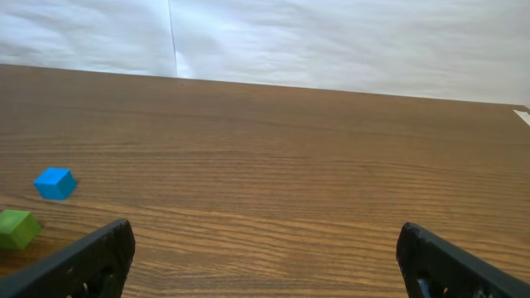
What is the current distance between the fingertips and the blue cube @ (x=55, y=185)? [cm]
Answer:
31.4 cm
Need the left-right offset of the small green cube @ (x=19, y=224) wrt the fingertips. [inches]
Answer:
9.4 in left
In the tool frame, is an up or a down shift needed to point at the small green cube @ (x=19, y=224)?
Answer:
down
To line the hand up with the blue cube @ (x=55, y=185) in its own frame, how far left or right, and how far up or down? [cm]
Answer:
24.0 cm left and 10.4 cm down
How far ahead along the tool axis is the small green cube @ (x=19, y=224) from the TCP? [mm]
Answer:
118 mm
